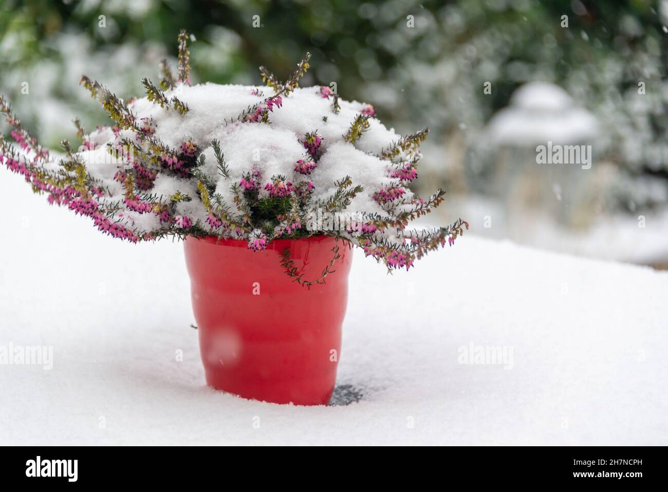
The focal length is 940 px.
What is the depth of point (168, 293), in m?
1.00
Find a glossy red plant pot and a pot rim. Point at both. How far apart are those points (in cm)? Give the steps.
Glossy red plant pot: pixel (269, 317), depth ≈ 76.1 cm
Pot rim: pixel (268, 246), depth ≈ 74.1 cm
Gap across the image ≈ 5.8 cm
Depth gap = 76.1 - 74.1 = 2.0 cm
Total distance = √(gap across the image² + depth gap²) = √(5.8² + 2.0²) = 6.1 cm
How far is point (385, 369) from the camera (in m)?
0.88
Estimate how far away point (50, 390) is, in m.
0.75
